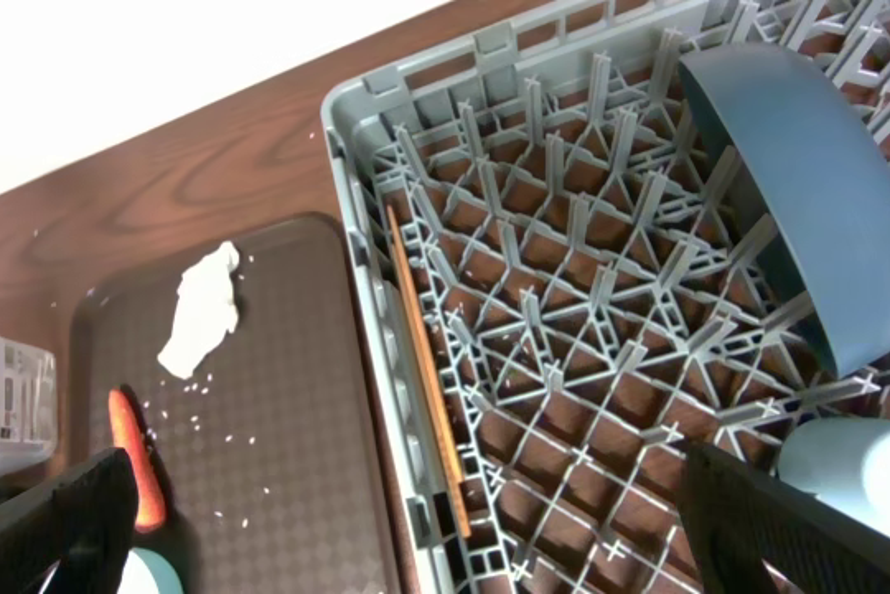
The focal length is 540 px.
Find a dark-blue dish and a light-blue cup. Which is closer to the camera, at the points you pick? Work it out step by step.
Dark-blue dish: at (808, 198), depth: about 22.7 cm
Light-blue cup: at (874, 471), depth: about 26.9 cm
Compare the depths: 22.7 < 26.9
Closer to the camera: dark-blue dish
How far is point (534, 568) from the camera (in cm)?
38.1
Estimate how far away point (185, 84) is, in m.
0.579
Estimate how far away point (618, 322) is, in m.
0.413
